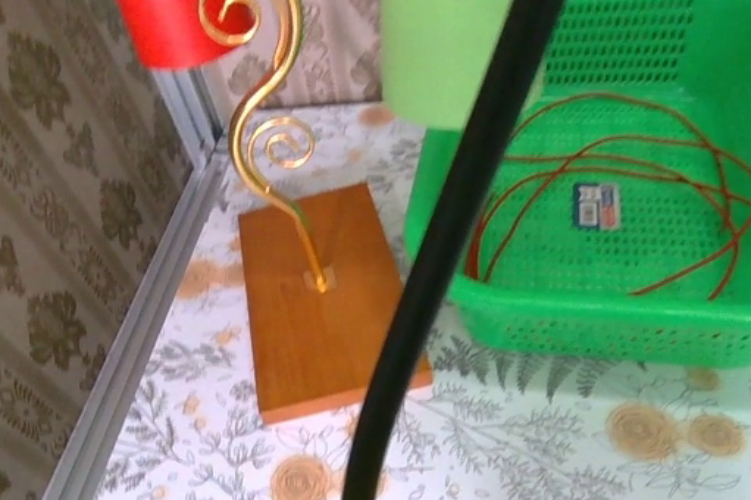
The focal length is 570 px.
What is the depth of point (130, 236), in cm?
56.9
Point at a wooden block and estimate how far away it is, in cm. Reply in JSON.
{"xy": [316, 341], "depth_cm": 41.5}
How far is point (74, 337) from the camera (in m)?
0.492
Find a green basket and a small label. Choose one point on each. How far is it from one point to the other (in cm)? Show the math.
Green basket: at (712, 50), depth ≈ 49.5 cm
Small label: at (597, 212), depth ≈ 45.9 cm
Offset across the image ≈ 19.0 cm
Depth offset = 49.5 - 45.9 = 3.6 cm
Straight-line distance = √(offset across the image² + depth offset²) = √(19.0² + 3.6²) = 19.3 cm
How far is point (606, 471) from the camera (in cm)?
34.1
